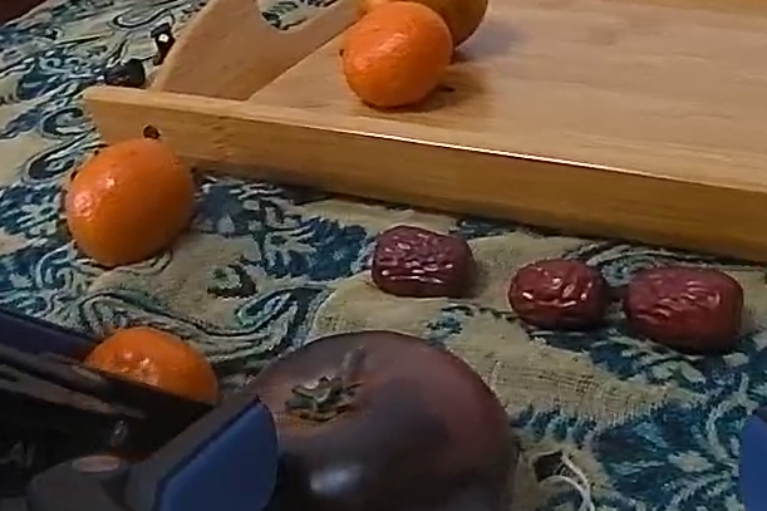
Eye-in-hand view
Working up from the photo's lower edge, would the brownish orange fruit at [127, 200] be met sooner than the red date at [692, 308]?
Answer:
No.
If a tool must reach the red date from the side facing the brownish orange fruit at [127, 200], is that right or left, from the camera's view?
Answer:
Left.
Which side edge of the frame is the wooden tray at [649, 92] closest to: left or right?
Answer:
Right.
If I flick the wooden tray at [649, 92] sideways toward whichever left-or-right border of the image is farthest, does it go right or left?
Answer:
Left.
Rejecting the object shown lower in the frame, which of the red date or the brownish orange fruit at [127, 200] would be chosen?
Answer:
The brownish orange fruit.
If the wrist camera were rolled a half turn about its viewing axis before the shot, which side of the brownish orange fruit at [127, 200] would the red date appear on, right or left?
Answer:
Left.
